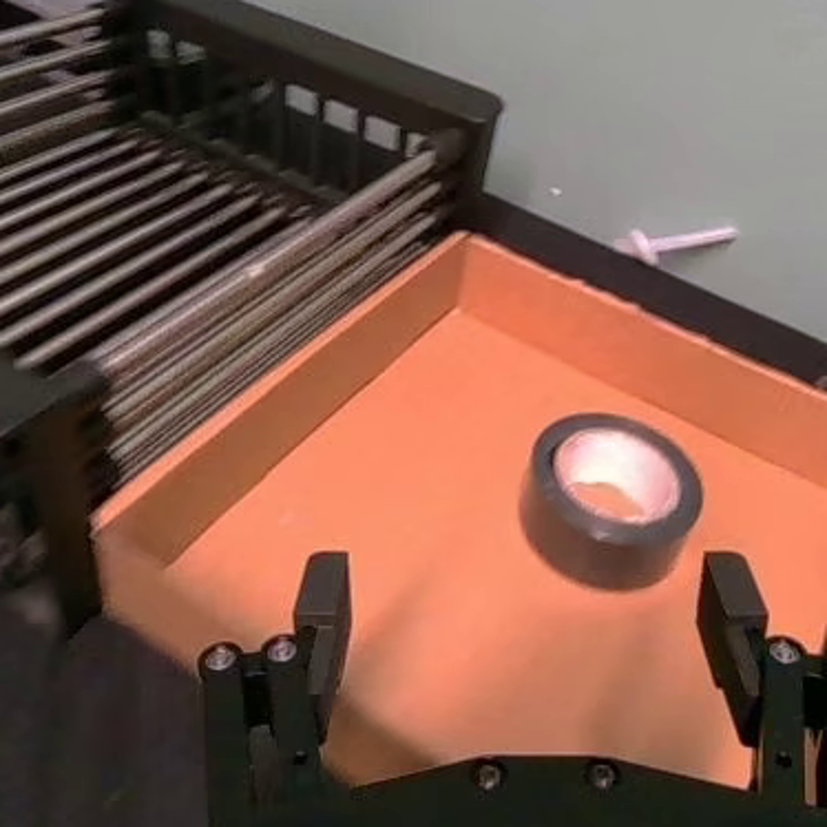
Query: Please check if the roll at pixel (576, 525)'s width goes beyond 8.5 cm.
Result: No
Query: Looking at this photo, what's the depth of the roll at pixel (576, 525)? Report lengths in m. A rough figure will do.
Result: Roughly 0.27 m
